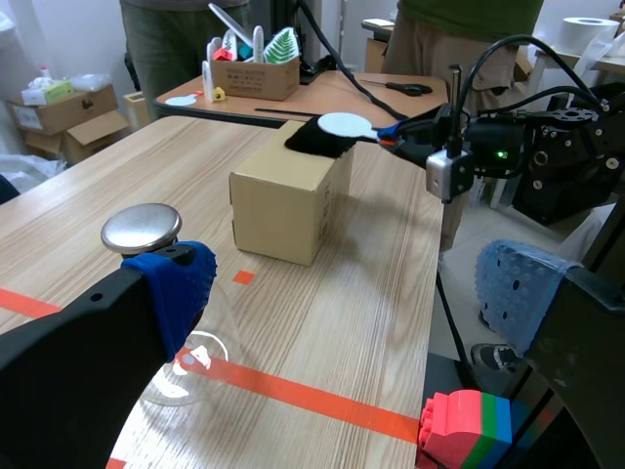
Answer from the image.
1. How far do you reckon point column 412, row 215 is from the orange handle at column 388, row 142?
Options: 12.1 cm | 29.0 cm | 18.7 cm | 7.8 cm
12.1 cm
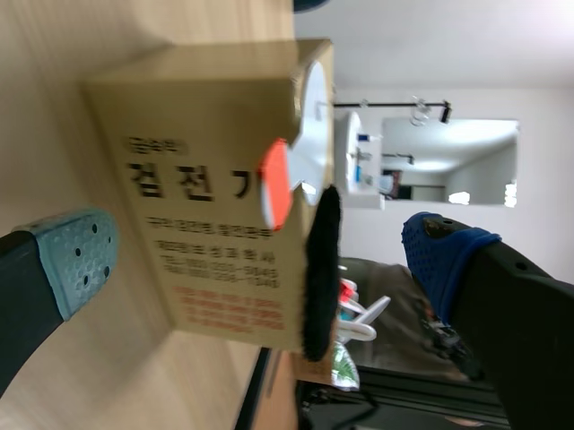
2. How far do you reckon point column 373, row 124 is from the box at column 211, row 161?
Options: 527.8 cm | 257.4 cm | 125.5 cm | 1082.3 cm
257.4 cm
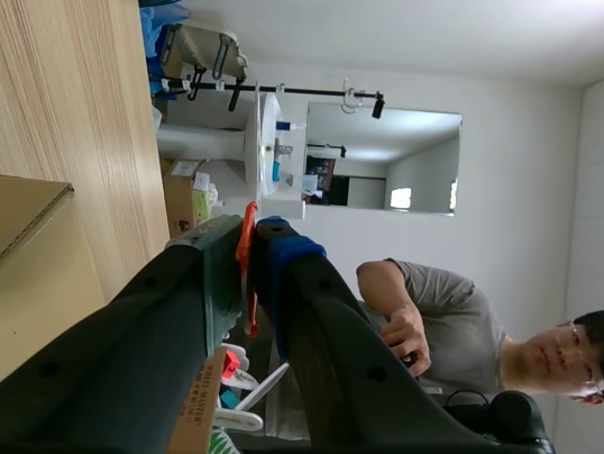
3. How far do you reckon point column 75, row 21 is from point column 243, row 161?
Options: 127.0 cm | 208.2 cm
208.2 cm
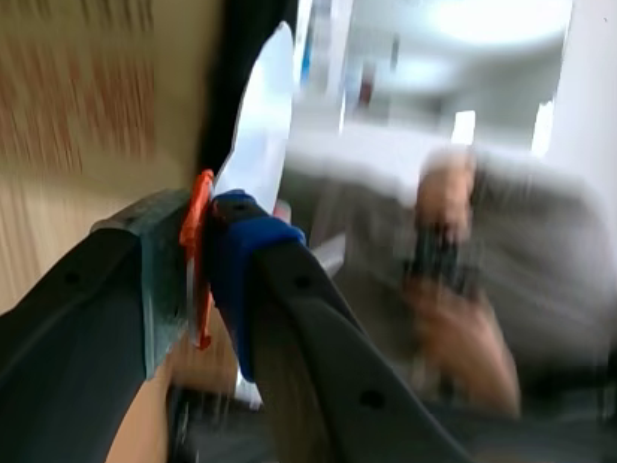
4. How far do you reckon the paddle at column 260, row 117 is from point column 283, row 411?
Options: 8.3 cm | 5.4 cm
8.3 cm
